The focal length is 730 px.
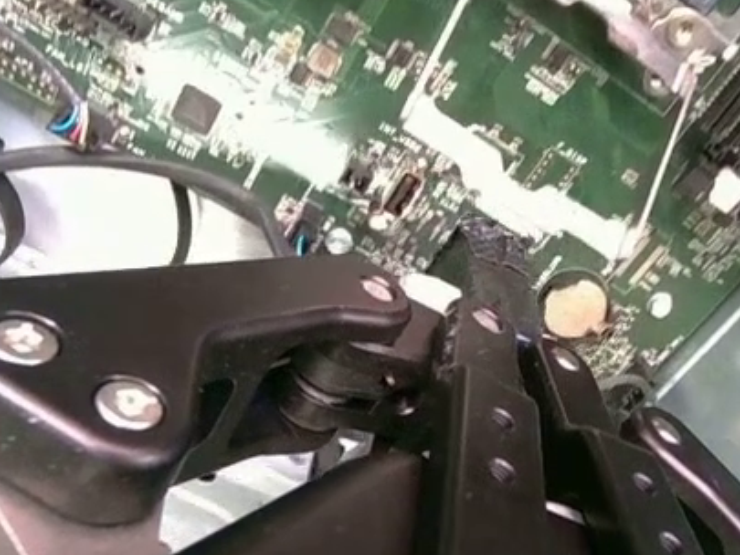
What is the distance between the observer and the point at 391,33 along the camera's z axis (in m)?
0.191

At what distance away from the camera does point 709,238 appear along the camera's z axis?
20.8 centimetres

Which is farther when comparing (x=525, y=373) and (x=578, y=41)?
(x=578, y=41)

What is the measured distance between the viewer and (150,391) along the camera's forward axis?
0.074 metres

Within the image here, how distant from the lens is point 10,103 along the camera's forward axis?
220 mm

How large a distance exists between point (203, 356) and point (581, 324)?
6.20 inches

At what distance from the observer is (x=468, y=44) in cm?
19.1

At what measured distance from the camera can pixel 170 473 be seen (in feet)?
0.227

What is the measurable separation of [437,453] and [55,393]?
0.136 feet

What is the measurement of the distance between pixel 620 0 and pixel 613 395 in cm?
12.1

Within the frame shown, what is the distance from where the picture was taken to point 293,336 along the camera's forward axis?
9.9 cm

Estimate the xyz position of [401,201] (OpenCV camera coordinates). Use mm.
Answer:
(9, -20, 198)

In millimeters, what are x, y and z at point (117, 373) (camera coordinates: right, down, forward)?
(-25, 10, 74)

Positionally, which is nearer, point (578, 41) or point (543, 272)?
point (578, 41)

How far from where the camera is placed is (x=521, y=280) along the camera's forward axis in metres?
0.152

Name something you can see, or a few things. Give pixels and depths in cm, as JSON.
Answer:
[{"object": "lever", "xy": [443, 42], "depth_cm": 19.1}]

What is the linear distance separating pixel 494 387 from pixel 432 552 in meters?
0.035

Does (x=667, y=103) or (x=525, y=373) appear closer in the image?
(x=525, y=373)
